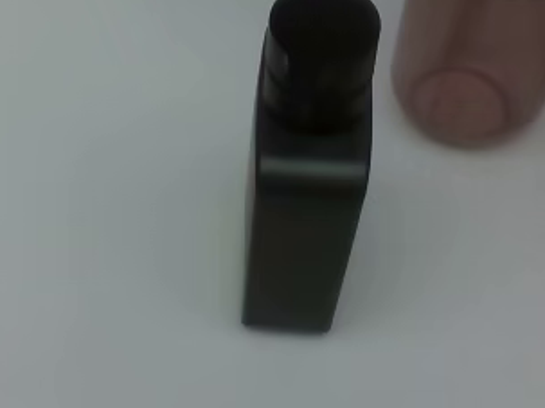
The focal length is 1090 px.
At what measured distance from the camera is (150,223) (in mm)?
410

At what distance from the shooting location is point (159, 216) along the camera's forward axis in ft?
1.35

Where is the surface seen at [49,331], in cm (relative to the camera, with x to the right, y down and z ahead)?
(-7.8, 4.5, 38.1)

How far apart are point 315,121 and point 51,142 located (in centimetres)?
15.3

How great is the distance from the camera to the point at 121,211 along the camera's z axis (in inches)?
16.23

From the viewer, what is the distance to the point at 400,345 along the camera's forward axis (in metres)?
0.39

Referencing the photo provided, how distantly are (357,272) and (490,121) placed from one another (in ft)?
0.26

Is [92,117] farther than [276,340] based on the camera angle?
Yes

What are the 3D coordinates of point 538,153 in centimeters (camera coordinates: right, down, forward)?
(10.5, -2.0, 44.3)

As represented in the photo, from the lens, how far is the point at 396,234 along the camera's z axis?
0.42 m

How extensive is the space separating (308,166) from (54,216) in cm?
13.2

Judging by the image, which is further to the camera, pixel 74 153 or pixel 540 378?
pixel 74 153

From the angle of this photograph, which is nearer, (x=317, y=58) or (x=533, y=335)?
(x=317, y=58)

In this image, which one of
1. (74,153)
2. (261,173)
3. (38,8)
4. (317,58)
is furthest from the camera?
(38,8)

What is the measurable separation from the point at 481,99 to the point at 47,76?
17.4cm

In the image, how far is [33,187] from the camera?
41.4cm

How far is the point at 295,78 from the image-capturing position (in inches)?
11.82

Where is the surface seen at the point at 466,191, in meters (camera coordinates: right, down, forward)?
(0.075, -0.005, 0.430)

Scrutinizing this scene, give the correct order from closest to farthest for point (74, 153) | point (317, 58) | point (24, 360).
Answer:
point (317, 58), point (24, 360), point (74, 153)

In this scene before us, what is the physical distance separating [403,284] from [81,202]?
124 millimetres

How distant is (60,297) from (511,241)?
169 mm

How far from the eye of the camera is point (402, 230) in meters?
0.42

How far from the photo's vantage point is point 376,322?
39.5cm
